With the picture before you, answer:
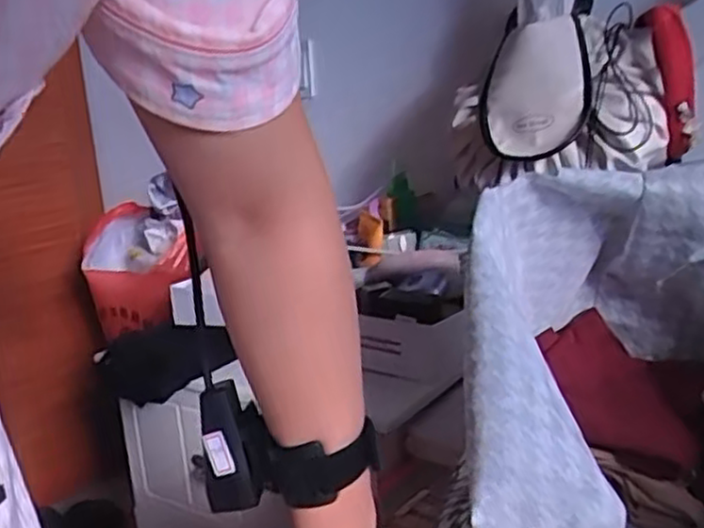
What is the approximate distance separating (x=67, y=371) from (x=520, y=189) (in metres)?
1.110

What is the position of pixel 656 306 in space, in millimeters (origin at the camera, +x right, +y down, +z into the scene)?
(325, 46, 786)

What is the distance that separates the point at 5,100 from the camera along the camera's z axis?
0.264 m

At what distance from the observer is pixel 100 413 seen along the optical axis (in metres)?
1.448

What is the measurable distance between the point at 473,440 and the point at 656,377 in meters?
0.366

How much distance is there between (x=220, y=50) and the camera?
0.859ft

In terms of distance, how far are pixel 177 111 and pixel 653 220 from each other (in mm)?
507

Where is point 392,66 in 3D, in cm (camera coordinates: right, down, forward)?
(5.7, -28.0, 104.4)

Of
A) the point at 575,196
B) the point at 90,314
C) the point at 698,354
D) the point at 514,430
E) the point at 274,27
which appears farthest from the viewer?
the point at 90,314

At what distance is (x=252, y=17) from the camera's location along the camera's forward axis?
278 millimetres

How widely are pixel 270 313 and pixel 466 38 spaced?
2.343 feet

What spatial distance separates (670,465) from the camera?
1.965 feet

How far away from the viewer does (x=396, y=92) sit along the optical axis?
104.0cm

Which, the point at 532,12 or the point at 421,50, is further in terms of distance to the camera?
the point at 421,50

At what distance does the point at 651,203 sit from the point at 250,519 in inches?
22.77

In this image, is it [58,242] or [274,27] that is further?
[58,242]

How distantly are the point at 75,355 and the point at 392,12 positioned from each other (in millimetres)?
918

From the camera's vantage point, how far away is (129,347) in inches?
36.80

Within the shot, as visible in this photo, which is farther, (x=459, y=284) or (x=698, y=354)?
(x=459, y=284)

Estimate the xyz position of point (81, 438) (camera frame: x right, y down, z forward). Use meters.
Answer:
(-0.527, 0.341, 1.439)

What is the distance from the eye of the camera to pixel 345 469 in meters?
0.392

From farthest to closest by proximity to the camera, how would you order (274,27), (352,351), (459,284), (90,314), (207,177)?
1. (90,314)
2. (459,284)
3. (352,351)
4. (207,177)
5. (274,27)

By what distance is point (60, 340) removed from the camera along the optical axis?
4.799 ft
